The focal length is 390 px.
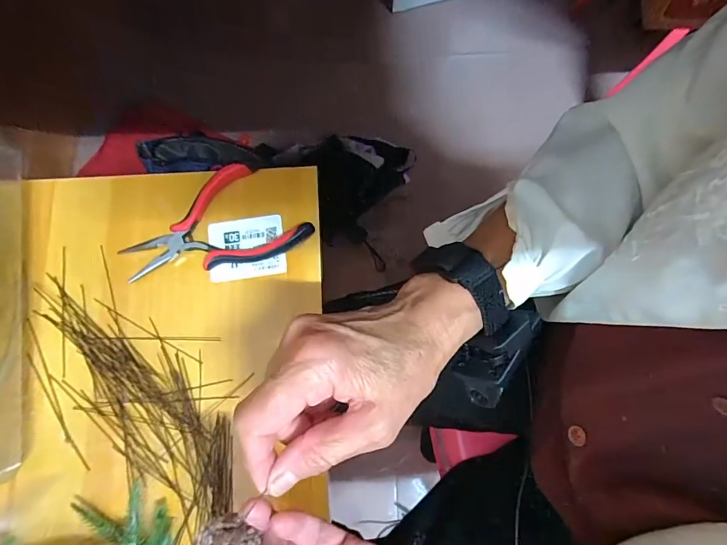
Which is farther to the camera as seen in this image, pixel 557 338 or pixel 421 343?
pixel 557 338

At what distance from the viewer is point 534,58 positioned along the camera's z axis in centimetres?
92.8

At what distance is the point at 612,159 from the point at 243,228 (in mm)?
266

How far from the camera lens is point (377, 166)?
837 millimetres

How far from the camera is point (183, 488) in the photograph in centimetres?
27.1

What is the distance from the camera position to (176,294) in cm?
30.2

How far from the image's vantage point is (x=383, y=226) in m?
0.840

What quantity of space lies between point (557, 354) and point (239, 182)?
279 millimetres

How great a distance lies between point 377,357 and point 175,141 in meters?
0.619

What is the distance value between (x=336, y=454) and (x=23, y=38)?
0.955 meters

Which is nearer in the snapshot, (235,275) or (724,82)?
(724,82)

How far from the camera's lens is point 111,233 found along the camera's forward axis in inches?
12.34

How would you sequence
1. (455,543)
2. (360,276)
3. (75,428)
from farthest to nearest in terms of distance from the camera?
(360,276) > (455,543) > (75,428)

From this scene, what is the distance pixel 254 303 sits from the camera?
301 millimetres

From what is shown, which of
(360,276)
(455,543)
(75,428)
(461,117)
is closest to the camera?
(75,428)

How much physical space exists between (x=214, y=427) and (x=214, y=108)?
88.5 centimetres

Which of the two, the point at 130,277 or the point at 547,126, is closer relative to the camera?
the point at 130,277

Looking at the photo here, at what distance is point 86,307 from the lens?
30.1 centimetres

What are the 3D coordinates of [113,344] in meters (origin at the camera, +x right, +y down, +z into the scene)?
(-0.189, 0.055, 0.295)

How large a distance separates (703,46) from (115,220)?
40.9cm

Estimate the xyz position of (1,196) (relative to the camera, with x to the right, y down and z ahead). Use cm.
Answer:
(-28.6, -6.0, 31.0)

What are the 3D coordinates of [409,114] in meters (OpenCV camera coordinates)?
(0.115, -0.396, 0.979)

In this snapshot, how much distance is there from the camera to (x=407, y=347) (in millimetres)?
199
